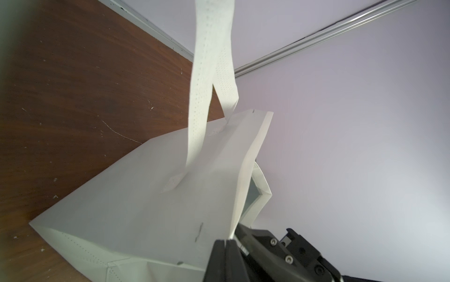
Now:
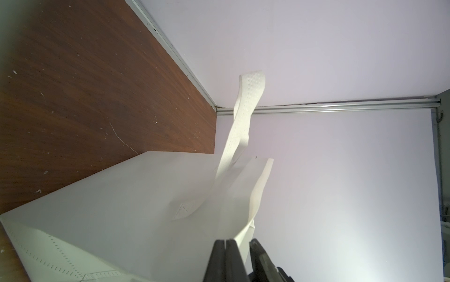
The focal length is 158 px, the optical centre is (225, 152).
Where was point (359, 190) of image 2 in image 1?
[411, 116]
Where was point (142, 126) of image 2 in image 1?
[138, 115]
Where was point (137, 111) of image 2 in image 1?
[127, 101]
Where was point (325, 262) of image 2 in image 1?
[373, 207]
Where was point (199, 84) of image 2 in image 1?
[191, 54]
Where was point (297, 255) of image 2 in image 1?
[338, 206]
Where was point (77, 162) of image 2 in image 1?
[82, 164]
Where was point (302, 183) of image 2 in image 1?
[332, 128]
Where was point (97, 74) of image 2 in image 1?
[71, 75]
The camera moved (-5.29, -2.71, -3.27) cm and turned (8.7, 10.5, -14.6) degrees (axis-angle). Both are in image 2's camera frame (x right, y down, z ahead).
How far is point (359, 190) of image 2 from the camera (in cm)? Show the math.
Same point in image 1: (411, 116)
Lens distortion: small
With the camera's turn undone = (411, 116) rotated by (-8.7, -10.5, 14.6) degrees = (353, 181)
Parallax in y = 181 - 190 = -9 px, too small to triangulate
Estimated depth ≈ 64.0 cm
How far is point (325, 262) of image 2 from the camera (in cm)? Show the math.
Same point in image 1: (373, 207)
Lens distortion: small, but non-square pixels can throw off triangulation
Estimated depth ≈ 62.7 cm
